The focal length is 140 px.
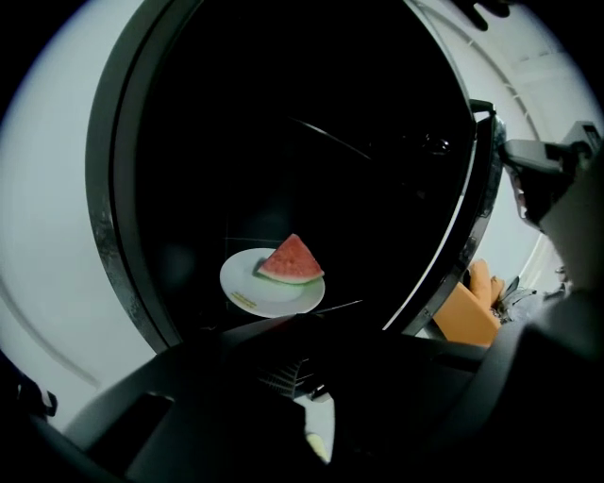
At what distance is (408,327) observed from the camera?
25.7cm
